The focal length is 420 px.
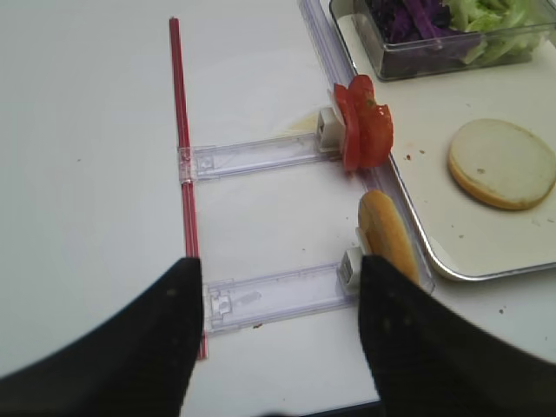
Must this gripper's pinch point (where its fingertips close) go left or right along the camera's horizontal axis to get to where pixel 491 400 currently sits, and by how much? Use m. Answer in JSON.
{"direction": "right", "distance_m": 0.025}

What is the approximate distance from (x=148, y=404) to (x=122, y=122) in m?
0.399

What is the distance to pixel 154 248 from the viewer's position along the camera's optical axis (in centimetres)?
36.0

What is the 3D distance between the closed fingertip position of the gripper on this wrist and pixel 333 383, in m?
0.215

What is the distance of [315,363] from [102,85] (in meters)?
0.358

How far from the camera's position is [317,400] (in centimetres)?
29.7

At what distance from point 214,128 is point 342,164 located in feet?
0.441

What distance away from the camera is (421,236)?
350 millimetres

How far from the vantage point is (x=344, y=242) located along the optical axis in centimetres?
36.0

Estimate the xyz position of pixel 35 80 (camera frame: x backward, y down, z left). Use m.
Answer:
(-0.470, -0.119, 0.267)

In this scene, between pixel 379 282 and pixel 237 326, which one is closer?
pixel 379 282

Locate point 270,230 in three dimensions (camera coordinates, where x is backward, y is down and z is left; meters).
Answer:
(-0.367, 0.036, 0.007)

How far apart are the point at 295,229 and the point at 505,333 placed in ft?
0.578

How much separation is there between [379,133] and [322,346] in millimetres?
174

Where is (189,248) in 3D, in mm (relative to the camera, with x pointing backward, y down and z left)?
(-359, 51, 75)

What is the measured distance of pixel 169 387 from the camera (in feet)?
0.295

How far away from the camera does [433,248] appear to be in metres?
0.355

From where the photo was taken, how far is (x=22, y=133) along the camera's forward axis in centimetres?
43.0

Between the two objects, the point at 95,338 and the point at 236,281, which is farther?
the point at 236,281

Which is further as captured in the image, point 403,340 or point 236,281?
point 236,281

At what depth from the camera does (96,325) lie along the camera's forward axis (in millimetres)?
326

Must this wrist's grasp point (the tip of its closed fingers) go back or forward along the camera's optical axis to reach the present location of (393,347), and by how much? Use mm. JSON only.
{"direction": "back", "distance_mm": 30}

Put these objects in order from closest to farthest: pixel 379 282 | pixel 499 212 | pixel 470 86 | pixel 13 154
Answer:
pixel 379 282, pixel 499 212, pixel 13 154, pixel 470 86

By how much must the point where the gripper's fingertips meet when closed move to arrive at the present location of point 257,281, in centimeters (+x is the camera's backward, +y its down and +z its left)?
(-22.1, 4.7, 1.8)

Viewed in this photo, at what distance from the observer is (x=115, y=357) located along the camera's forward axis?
6.9 cm

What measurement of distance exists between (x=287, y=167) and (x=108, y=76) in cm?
23.2

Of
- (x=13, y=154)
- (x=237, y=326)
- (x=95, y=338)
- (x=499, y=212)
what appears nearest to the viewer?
(x=95, y=338)
